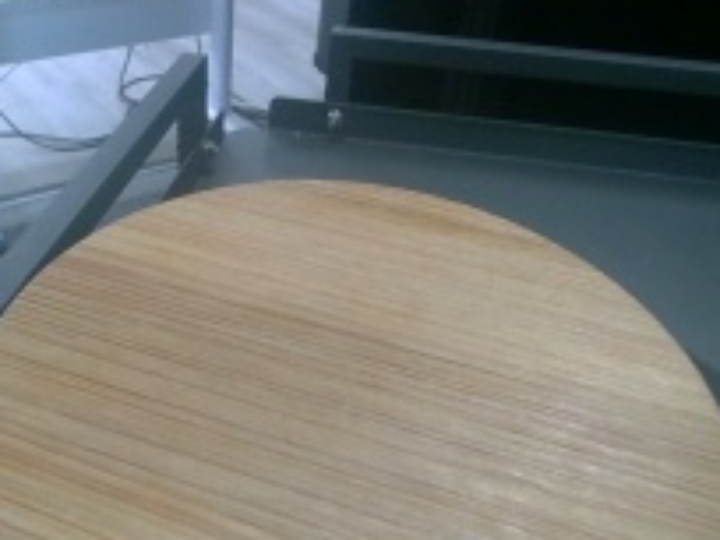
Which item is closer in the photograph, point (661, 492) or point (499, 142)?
point (661, 492)

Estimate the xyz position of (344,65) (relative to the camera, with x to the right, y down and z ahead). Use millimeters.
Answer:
(-10, -104, 402)

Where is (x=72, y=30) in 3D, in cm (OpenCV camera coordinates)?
(-67.7, -56.5, 175.9)

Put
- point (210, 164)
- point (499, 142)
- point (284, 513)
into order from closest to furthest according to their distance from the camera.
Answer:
point (284, 513)
point (210, 164)
point (499, 142)

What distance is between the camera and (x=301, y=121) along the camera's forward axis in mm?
416

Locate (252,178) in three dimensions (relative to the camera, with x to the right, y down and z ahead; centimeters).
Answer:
(-5.3, -4.5, 37.5)

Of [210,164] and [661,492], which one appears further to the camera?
[210,164]

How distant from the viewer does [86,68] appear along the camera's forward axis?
7.607 feet

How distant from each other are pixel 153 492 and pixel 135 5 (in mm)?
1967

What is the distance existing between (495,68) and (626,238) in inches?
4.15

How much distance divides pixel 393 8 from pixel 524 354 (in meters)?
1.499

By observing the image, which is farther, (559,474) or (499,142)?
(499,142)

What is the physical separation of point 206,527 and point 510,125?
37.8cm

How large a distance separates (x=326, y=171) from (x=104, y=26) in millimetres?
1631

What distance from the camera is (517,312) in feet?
0.246

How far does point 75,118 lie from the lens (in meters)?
2.036

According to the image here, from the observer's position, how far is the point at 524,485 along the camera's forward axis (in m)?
0.060

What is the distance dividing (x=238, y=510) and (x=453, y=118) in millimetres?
373

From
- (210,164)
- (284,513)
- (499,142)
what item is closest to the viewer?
(284,513)

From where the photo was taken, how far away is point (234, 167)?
1.253 feet

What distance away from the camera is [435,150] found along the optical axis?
0.415 m

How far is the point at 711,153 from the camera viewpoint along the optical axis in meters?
0.409

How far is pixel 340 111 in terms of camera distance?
41.2cm
